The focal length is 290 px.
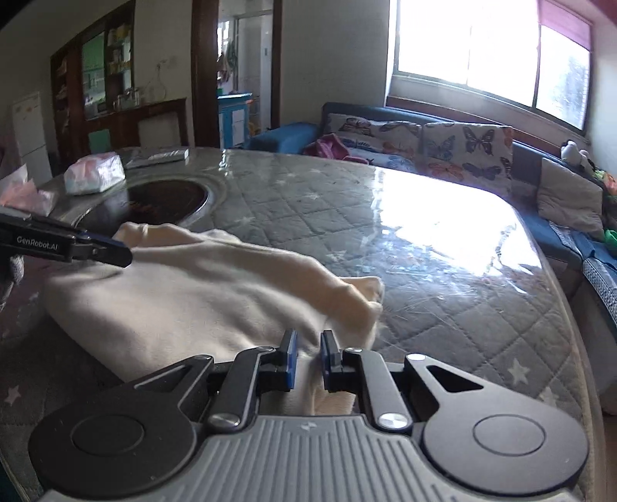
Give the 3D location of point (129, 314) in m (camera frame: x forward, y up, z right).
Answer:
(0.155, -0.028, -0.113)

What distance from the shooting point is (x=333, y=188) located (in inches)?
17.00

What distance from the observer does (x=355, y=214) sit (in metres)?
0.364

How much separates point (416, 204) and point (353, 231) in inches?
5.65

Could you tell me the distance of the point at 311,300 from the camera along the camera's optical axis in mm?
181

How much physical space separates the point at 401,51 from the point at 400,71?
21.4cm

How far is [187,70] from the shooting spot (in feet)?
6.290

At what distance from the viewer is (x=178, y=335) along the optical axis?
0.151 m

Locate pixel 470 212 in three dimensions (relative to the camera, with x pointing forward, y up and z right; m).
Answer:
(0.397, 0.090, 0.257)

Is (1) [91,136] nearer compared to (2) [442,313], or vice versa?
(2) [442,313]

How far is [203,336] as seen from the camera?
0.155m

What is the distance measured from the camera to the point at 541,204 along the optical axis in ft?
4.353

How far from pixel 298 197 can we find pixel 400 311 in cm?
24.3

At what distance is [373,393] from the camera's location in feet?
0.220

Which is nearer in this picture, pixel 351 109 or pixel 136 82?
pixel 351 109

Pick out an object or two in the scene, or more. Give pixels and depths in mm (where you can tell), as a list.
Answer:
- table (444,247): 306 mm
- bright window (482,58)

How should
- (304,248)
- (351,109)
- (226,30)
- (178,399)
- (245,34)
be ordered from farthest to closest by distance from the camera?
(245,34), (226,30), (351,109), (304,248), (178,399)

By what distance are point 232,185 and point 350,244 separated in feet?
0.798
